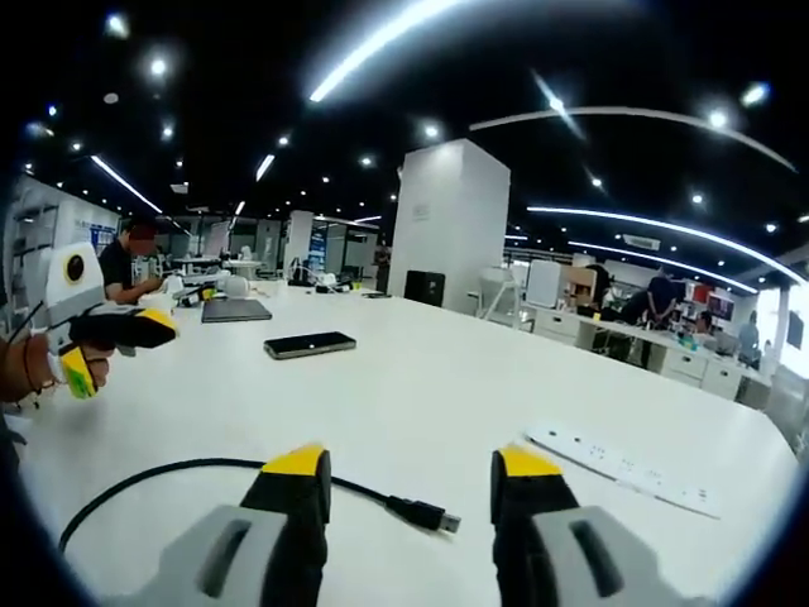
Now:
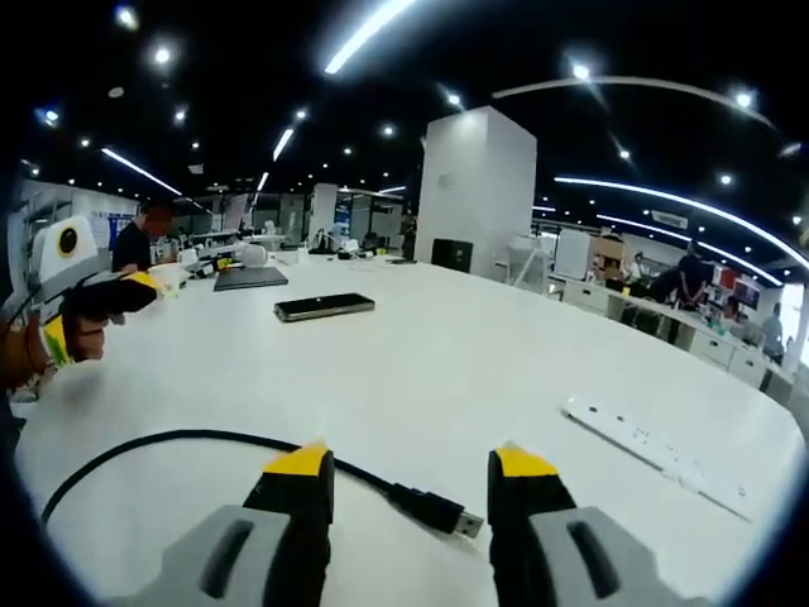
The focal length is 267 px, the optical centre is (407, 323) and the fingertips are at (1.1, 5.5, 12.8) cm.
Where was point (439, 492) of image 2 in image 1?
[425, 500]
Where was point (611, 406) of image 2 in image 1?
[571, 429]
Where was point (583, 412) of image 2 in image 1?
[543, 436]
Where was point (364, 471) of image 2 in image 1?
[362, 486]
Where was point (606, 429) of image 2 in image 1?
[563, 449]
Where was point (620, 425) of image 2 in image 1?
[576, 445]
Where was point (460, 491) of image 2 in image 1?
[441, 500]
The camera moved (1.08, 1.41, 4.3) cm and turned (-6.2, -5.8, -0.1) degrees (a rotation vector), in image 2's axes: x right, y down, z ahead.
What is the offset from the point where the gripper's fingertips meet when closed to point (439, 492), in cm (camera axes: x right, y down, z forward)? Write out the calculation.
Same point in image 1: (425, 500)
Lens distortion: too large to triangulate
Depth ≈ 13.4 cm
Right of the camera ≈ 1.9 cm
Down from the camera ≈ 10.0 cm
From the fingertips = (right, down, depth) - fingertips = (1.9, 10.0, 13.4) - (1.1, 5.5, 12.8) = (0.8, 4.5, 0.6) cm
Would the fingertips close on that exact spot? no
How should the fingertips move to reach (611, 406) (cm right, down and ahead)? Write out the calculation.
Same point in image 1: (571, 429)
Lens distortion: too large to triangulate
Depth ≈ 21.3 cm
Right of the camera ≈ 21.8 cm
Down from the camera ≈ 8.9 cm
From the fingertips = (right, down, depth) - fingertips = (21.8, 8.9, 21.3) - (1.1, 5.5, 12.8) = (20.7, 3.4, 8.5) cm
Would the fingertips close on that exact spot? no
